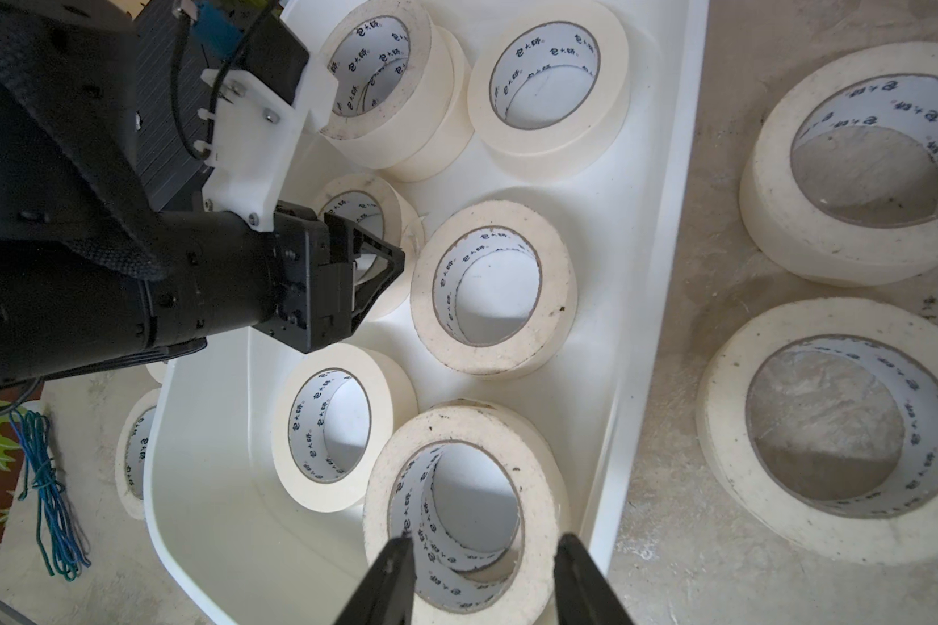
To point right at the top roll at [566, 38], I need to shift 0.06 metres right and 0.15 metres up.
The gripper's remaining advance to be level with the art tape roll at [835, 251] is 0.13 metres.
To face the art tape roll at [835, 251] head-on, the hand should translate 0.18 metres right and 0.04 metres up.
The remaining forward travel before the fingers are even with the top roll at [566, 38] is 0.29 metres.
